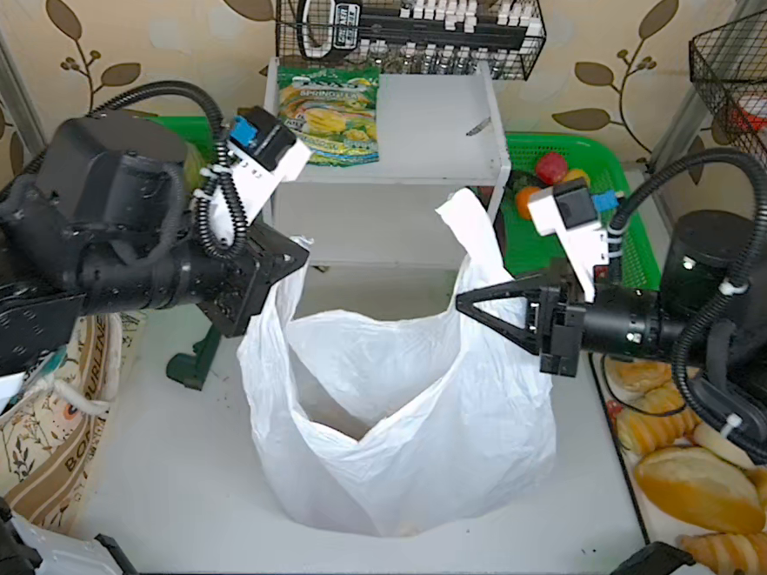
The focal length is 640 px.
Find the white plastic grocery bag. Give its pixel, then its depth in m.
(378, 422), 0.576 m
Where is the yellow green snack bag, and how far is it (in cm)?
(335, 114), 78.3 cm
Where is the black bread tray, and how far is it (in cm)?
(706, 497), 77.9 cm
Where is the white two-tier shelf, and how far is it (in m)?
(434, 125), 0.815 m
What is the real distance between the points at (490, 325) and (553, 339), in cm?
6.9
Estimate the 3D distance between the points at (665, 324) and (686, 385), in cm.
5.0
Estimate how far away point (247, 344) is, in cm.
54.6
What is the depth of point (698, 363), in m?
0.479
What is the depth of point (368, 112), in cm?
79.6
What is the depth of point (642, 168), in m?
1.257
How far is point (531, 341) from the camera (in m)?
0.529
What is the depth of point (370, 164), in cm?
76.0
